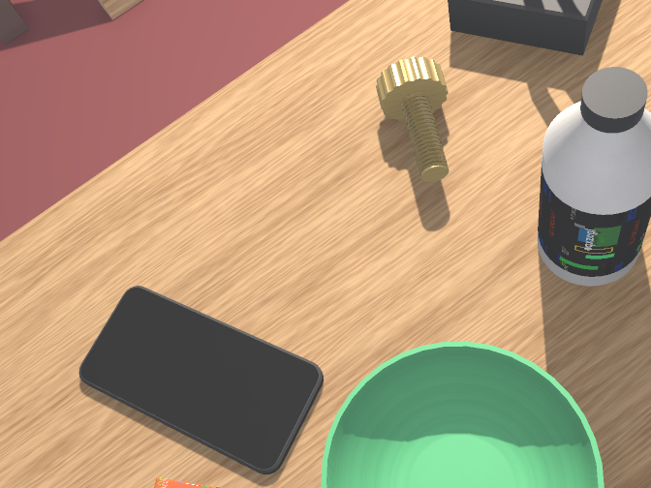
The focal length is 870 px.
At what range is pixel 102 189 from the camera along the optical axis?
2.159 ft

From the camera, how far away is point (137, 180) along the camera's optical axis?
0.66m

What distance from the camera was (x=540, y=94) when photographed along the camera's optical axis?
62.0 centimetres

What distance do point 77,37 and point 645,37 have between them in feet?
5.06

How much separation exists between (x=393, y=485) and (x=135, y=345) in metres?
0.20

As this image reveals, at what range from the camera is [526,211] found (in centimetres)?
58.3

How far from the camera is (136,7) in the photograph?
6.311 feet

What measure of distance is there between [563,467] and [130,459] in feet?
0.89

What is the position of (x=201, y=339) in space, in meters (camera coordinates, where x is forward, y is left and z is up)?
(0.578, 0.083, -0.064)

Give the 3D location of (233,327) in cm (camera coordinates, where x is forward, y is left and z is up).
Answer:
(57.9, 6.1, -5.6)

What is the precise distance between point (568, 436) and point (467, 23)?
31.3 centimetres

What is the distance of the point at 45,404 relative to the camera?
0.59m

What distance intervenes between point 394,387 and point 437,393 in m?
0.03

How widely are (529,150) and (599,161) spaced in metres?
0.16

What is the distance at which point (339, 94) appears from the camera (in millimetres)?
654

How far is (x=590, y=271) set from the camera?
532 millimetres

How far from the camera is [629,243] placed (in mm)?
506

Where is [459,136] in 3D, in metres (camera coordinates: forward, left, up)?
(0.618, -0.095, 0.077)
